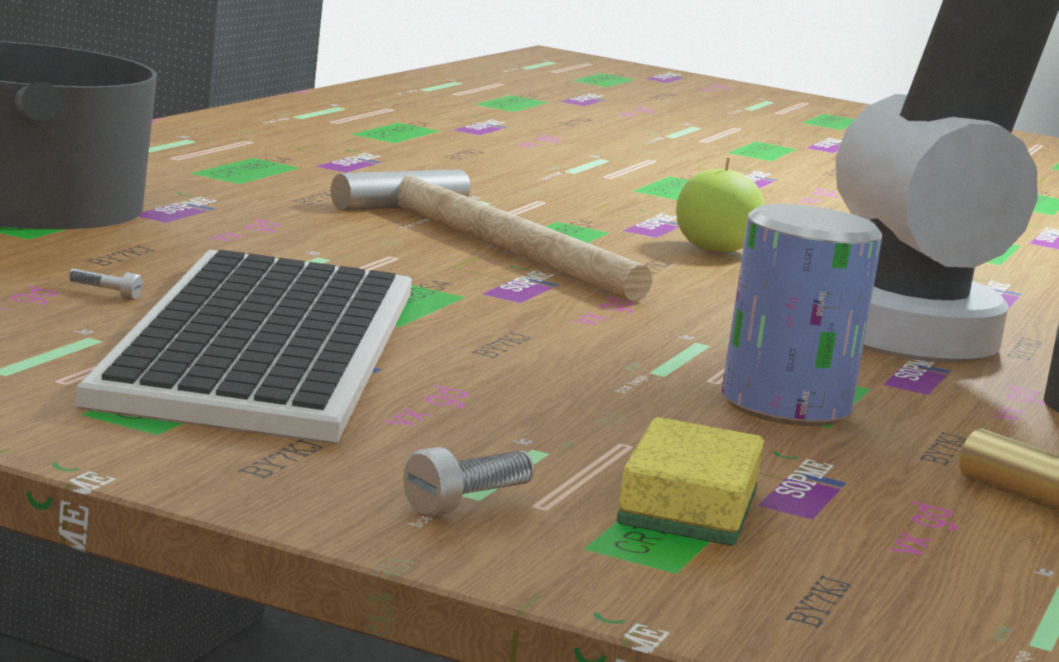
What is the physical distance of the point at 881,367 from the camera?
50.51 inches

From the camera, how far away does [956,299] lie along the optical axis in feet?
4.37

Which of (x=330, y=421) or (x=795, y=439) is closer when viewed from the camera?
(x=330, y=421)

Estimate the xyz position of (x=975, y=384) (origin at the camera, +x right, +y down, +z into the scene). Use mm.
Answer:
(273, 33, 1273)

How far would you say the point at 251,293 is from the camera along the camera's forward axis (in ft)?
3.95

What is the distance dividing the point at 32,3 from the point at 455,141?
0.95 m

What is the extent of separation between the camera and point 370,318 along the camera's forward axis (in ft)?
3.89

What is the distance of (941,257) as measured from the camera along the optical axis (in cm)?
129.9

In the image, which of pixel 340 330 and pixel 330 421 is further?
pixel 340 330

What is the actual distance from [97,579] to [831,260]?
180.8cm

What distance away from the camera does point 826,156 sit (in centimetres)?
201.8

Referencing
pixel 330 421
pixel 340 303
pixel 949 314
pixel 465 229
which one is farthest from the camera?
pixel 465 229

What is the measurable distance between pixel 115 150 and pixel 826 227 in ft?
1.66

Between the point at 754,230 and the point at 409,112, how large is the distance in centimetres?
87.6

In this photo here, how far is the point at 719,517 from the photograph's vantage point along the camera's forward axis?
945mm

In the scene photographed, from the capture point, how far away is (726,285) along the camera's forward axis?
4.734 ft

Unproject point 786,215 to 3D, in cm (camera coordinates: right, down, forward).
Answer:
(14.1, -6.3, 114.2)
